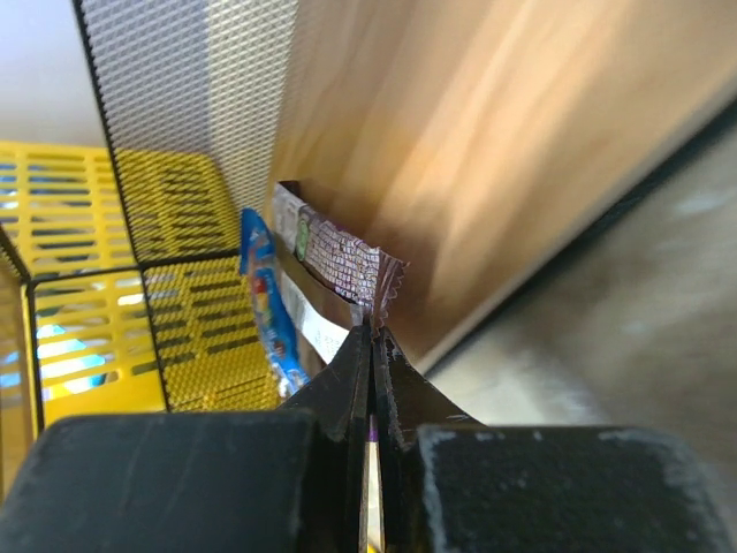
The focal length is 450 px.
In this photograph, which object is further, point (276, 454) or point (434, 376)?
point (434, 376)

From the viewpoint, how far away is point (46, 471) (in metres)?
0.031

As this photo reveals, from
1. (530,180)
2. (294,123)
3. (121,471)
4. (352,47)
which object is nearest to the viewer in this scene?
(121,471)

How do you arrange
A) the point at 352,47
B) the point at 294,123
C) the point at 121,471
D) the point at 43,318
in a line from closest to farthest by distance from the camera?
the point at 121,471 → the point at 352,47 → the point at 294,123 → the point at 43,318

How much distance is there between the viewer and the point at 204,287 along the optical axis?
0.355 meters

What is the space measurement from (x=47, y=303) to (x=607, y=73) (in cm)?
34.3

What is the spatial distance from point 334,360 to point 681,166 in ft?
0.280

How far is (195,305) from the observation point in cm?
34.2

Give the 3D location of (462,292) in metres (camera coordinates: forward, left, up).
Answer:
(0.130, -0.024, -0.002)

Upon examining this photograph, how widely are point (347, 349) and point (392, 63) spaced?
0.087 meters

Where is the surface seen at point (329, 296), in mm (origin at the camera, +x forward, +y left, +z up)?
(161, 17, -5)

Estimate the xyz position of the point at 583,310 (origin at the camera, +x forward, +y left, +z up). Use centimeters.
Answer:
(11.3, -5.1, -0.7)

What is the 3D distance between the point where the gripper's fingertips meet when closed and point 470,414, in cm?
4.8

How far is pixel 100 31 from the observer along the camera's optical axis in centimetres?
17.8

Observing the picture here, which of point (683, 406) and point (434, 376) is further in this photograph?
point (434, 376)

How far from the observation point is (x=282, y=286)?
21.9 cm

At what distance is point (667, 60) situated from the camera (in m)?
0.071

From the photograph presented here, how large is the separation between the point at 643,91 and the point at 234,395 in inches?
12.65

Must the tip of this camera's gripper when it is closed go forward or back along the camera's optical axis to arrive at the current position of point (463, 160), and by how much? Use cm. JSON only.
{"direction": "back", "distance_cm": 3.2}

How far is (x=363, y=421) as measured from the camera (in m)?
0.078

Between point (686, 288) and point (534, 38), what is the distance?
0.059m

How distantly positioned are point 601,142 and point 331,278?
99mm

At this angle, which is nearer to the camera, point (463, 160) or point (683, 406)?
point (683, 406)

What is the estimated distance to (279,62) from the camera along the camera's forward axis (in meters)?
0.211

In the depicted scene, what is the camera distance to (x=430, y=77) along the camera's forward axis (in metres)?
0.122

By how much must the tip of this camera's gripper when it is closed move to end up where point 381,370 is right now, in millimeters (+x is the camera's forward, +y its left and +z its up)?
(-44, -2, -2)

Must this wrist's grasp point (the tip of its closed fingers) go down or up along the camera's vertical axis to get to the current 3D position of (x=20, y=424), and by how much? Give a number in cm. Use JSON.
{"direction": "down", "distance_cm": 5.1}
